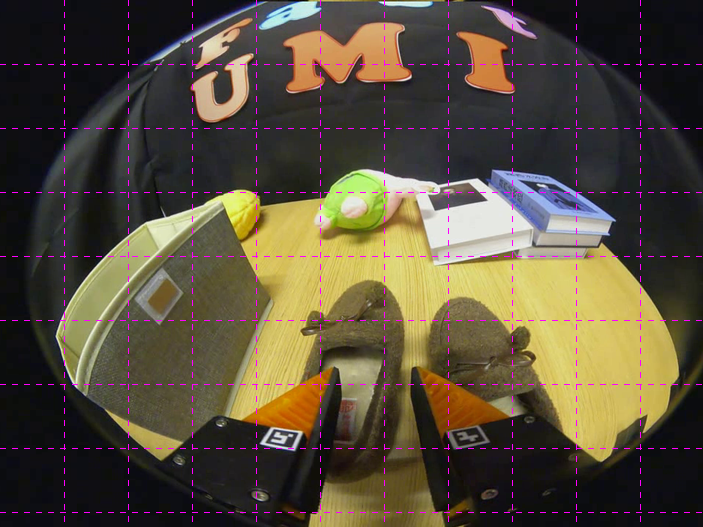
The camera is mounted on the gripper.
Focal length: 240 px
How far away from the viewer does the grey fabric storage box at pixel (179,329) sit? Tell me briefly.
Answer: Roughly 6.2 inches.
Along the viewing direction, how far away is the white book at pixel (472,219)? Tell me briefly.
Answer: 13.9 inches from the camera.
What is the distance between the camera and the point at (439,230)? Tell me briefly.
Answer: Its depth is about 14.1 inches.
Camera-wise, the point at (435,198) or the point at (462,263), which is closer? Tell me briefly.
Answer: Looks like the point at (462,263).
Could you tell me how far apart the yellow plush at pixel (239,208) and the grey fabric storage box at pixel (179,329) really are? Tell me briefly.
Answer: Best guess: 15.7 inches.
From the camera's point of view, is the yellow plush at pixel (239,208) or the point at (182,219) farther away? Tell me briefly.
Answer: It would be the yellow plush at pixel (239,208).
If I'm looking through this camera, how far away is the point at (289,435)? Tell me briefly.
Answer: Roughly 2.5 inches from the viewpoint.
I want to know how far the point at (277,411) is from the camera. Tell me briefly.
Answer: The point at (277,411) sits about 3.4 inches away.
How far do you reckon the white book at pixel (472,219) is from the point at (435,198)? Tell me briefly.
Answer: Looks like 5.2 inches.
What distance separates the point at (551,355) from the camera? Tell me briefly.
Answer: About 7.0 inches.
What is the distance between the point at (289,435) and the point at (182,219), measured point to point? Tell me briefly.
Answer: It's about 11.6 inches.
